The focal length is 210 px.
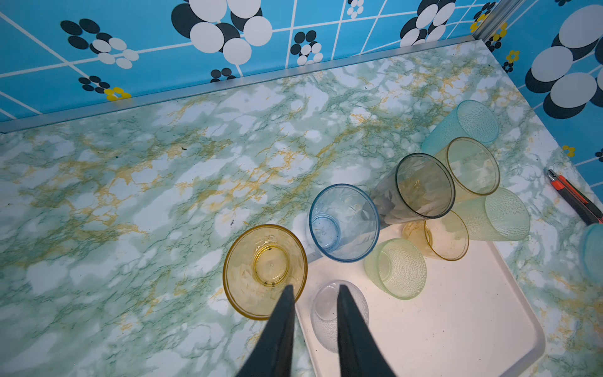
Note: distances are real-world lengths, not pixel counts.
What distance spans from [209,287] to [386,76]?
54.3 cm

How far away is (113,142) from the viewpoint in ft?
1.19

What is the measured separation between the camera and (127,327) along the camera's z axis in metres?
0.29

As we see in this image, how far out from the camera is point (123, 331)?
28.6cm

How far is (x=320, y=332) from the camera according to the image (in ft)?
1.04

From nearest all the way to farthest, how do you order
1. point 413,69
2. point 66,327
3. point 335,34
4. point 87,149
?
1. point 66,327
2. point 87,149
3. point 335,34
4. point 413,69

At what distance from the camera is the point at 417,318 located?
1.132 ft

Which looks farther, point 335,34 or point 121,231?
point 335,34

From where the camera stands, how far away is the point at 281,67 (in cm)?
49.8

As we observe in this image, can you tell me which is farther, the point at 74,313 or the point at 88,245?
the point at 88,245

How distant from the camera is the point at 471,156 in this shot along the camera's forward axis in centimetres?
31.9

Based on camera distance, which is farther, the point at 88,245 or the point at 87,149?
the point at 87,149

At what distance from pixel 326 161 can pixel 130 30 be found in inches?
14.72

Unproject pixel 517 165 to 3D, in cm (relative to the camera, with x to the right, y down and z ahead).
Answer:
(46.7, -2.0, 48.6)

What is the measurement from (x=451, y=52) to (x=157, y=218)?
2.538 feet

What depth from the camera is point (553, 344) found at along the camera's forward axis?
36.6cm

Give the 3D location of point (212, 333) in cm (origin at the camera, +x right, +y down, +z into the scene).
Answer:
(-14.6, 21.1, 30.1)

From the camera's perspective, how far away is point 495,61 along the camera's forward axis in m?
0.60

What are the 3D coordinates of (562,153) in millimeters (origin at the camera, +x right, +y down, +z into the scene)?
(614, -48, 521)

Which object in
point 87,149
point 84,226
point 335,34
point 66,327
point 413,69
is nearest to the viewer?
point 66,327

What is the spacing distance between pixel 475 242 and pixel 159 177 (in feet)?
1.92

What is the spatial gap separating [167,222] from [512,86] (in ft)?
2.83

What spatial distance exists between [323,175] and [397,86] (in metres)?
0.29
